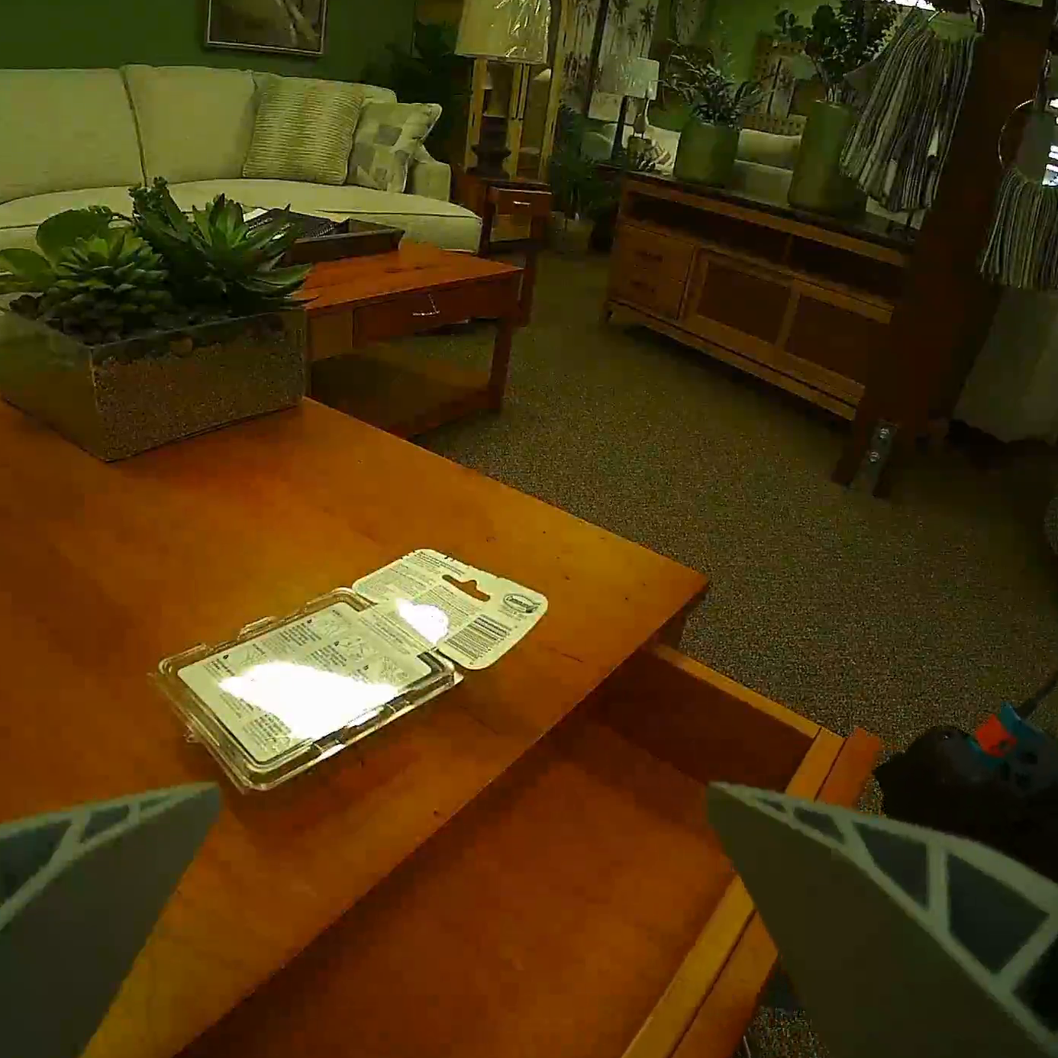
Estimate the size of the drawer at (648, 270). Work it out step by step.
Physical size ≈ 31.0 cm
Endpoints: (638, 307), (659, 234)
Size in the image = √((659 - 638)² + (307 - 234)²) = 76 px
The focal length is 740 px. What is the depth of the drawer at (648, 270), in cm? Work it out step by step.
Distance from the camera = focal length · physical size / size in the image = 740 · 31.0 / 76 = 301.8 cm
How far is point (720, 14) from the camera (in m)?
5.098
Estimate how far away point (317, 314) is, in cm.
155.3
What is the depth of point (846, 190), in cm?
240.3
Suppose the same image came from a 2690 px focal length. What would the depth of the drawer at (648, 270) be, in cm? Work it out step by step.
Distance from the camera = focal length · physical size / size in the image = 2690 · 31.0 / 76 = 1097.2 cm
